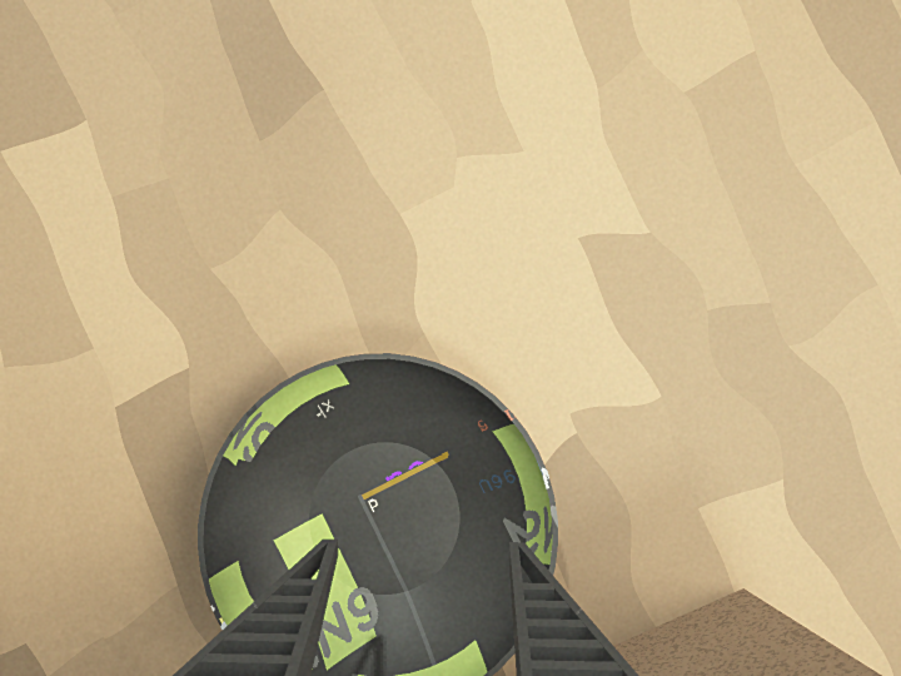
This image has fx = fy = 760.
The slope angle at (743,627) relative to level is 90 deg.
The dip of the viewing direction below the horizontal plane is 86 deg.
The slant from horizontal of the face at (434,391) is 47 deg.
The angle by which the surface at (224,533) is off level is 53 deg.
